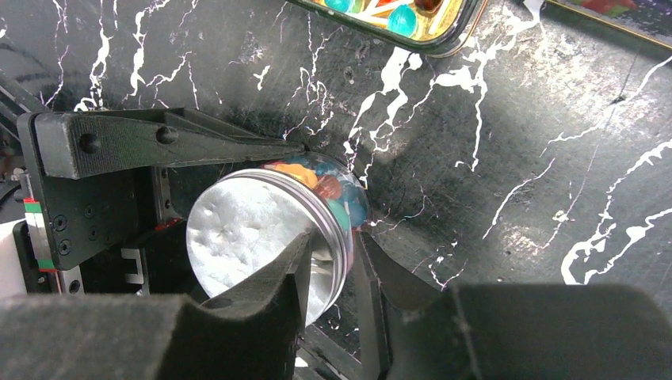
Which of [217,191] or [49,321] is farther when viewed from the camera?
[217,191]

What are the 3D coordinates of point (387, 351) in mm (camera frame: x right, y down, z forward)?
(10, 29, 64)

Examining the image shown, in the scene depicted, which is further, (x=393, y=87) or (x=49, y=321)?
(x=393, y=87)

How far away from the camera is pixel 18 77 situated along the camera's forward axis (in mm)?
293

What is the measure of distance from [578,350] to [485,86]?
0.162m

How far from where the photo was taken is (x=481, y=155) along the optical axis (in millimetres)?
178

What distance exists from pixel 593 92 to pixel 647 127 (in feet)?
0.089

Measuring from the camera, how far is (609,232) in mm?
167

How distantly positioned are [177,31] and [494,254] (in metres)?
0.239

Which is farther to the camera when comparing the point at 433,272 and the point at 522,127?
the point at 433,272

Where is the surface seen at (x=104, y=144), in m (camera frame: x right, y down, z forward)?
(-0.089, -0.019, 0.131)

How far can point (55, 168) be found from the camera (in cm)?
12.1

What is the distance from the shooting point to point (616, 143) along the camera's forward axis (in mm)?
156

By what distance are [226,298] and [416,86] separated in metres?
0.146

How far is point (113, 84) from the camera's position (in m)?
0.256

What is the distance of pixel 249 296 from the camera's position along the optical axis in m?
0.078

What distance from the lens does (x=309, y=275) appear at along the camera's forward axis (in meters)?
0.151
